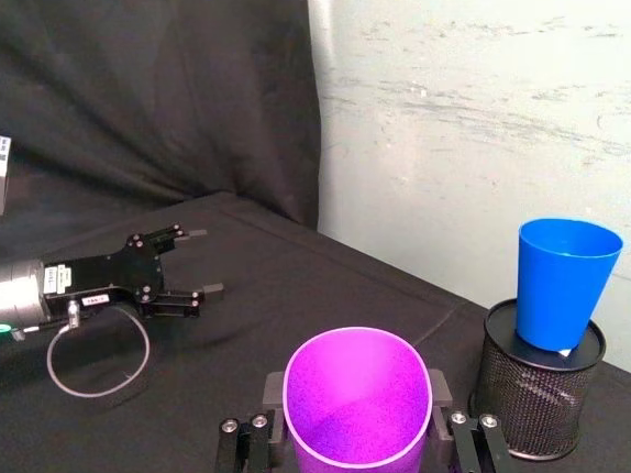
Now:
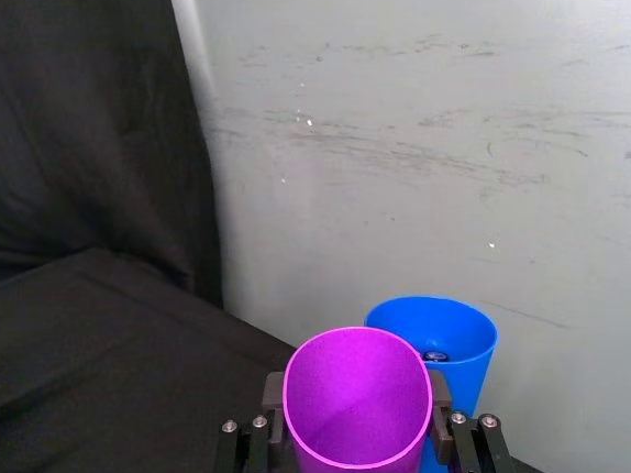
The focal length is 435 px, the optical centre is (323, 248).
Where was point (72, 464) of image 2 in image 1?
[255, 335]
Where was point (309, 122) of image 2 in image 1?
[423, 93]
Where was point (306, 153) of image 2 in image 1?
[416, 121]
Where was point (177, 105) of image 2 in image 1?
[304, 72]
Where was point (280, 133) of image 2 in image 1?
[393, 102]
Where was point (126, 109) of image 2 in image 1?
[267, 73]
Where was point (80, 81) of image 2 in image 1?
[236, 47]
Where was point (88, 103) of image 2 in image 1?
[240, 66]
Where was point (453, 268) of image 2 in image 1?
hidden
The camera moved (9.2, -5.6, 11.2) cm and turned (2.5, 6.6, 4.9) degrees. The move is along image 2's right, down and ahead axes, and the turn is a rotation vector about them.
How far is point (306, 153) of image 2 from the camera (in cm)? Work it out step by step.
Same point in image 1: (416, 121)
Lens distortion: small
With the camera's turn undone = (416, 121) rotated by (-2.5, -6.6, -4.9) degrees = (354, 138)
Parallax in x = 354 − 306 = 48 px
Pixels from centre = 354 − 323 = 31 px
Depth = (focal length × move right − pixels from centre × move ahead) / parallax = (435 × 9.2 − 31 × 11.2) / 48 = (4002 − 347.2) / 48 = 3654.8 / 48 = 76.1 cm
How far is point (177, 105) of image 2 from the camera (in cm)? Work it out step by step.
Same point in image 1: (304, 72)
Lens distortion: small
With the camera's turn undone = (304, 72) rotated by (-2.5, -6.6, -4.9) degrees = (240, 96)
Parallax in x = 240 − 177 = 63 px
Pixels from centre = 240 − 323 = -83 px
Depth = (focal length × move right − pixels from centre × move ahead) / parallax = (435 × 9.2 − (-83) × 11.2) / 63 = (4002 − (-929.6)) / 63 = 4931.6 / 63 = 78.3 cm
